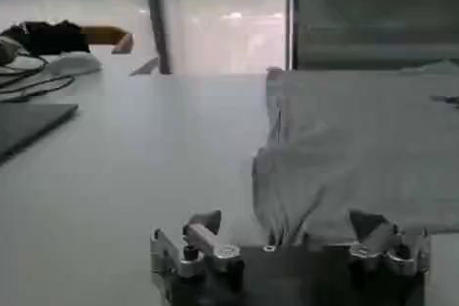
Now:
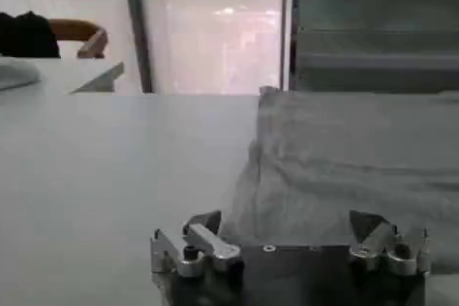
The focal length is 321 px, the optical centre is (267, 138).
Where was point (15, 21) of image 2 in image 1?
[54, 29]
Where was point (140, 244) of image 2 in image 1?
[200, 142]
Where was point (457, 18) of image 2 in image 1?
[444, 14]
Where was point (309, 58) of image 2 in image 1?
[310, 51]
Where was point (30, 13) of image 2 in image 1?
[65, 21]
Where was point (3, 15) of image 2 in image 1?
[43, 23]
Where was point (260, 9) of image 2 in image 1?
[267, 10]
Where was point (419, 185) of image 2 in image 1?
[369, 117]
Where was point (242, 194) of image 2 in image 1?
[257, 122]
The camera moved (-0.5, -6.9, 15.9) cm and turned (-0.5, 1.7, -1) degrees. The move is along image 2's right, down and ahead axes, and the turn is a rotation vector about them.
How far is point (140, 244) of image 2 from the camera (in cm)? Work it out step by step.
Same point in image 1: (200, 142)
Lens distortion: small
Corrected for the turn = (200, 142) rotated by (0.5, -1.7, 1) degrees = (190, 138)
Parallax in y = 138 - 244 = -106 px
Pixels from centre = 138 - 138 = 0 px
Depth = (focal length * move down - pixels from centre * move ahead) / parallax = (321 * (-6.9) - 0 * 15.9) / (-106) = (-2214.9 - 0) / (-106) = -2214.9 / (-106) = 20.9 cm
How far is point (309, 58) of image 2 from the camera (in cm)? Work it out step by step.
Same point in image 1: (310, 51)
Lens distortion: small
Corrected for the turn = (310, 51) rotated by (0.5, -1.7, 1) degrees = (302, 49)
Parallax in y = 49 - 58 = -9 px, too small to triangulate
Depth by eye ~ 96.4 cm
